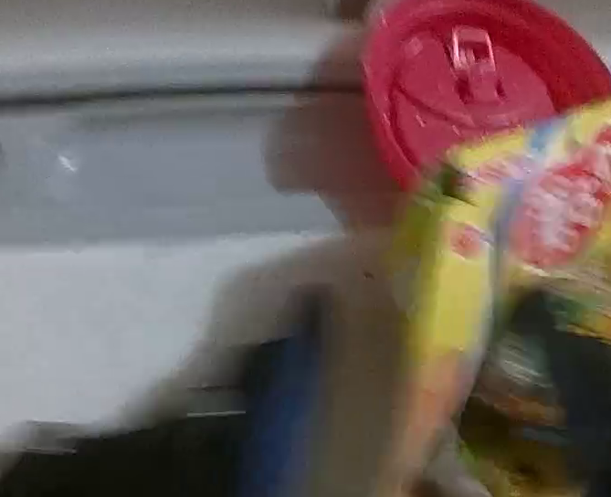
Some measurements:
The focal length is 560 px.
Distance of the point at (234, 312) from the lens?
Answer:
~13.7 cm
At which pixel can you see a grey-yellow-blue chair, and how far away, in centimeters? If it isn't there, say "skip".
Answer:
skip
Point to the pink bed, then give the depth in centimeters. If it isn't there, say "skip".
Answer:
skip
Give the depth of the yellow snack box seen at (595, 295) relative to the camera. If it isn't there, say "skip".
Answer:
~11.4 cm
